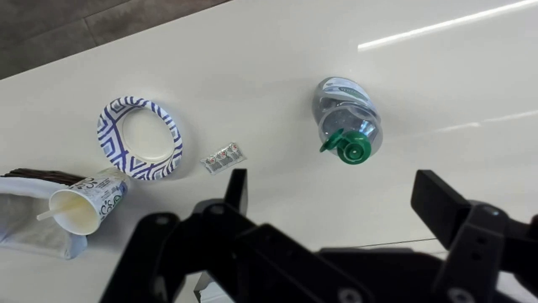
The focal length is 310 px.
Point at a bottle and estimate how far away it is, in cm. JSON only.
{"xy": [346, 116], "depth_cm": 32.6}
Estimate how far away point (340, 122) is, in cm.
32.7
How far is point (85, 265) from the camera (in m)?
0.74
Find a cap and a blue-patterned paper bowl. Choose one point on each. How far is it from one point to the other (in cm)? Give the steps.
Cap: at (350, 142), depth ≈ 29.1 cm
Blue-patterned paper bowl: at (143, 167), depth ≈ 57.5 cm
Difference across the image ≈ 31.7 cm
Depth difference = 57.5 − 29.1 = 28.4 cm
Distance = √(difference across the image² + depth difference²) = √(31.7² + 28.4²) = 42.6 cm
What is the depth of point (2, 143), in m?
0.63
